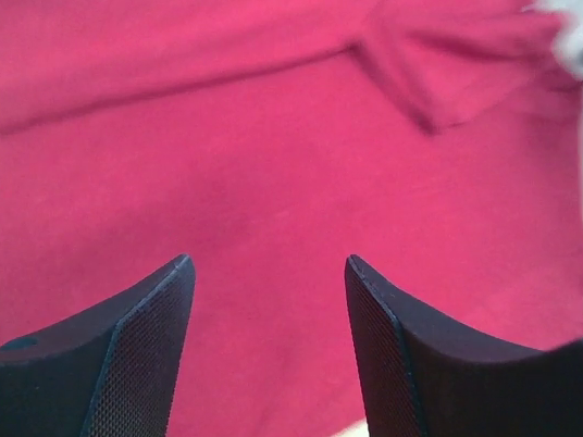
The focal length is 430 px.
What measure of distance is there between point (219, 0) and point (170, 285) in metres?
0.22

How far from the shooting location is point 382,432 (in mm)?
95

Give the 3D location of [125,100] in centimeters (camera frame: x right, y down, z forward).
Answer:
(-9.4, -6.7, 23.9)

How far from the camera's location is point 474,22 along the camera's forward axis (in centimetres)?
36.0

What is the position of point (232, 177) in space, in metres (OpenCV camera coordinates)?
(-0.037, -0.025, 0.263)

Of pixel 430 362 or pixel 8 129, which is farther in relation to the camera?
pixel 8 129

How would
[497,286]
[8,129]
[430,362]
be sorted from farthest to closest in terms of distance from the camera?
[497,286] > [8,129] > [430,362]

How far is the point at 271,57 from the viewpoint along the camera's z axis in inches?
11.01

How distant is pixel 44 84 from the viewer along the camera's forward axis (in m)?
0.22

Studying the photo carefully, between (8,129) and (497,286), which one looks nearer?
(8,129)

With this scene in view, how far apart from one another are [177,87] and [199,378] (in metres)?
0.17

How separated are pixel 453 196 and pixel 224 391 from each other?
0.22 meters

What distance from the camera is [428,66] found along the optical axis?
0.34 m

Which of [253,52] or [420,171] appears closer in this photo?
[253,52]

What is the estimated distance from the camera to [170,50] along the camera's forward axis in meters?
0.25

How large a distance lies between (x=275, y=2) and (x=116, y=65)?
11.7cm

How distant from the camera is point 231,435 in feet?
0.82

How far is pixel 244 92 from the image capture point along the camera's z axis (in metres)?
0.27

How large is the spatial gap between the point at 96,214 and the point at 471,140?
289mm

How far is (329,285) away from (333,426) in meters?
0.09

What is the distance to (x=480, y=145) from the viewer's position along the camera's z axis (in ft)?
1.16

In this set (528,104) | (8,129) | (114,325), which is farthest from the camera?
(528,104)

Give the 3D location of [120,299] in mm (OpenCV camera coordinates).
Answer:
(-41, 20, 102)
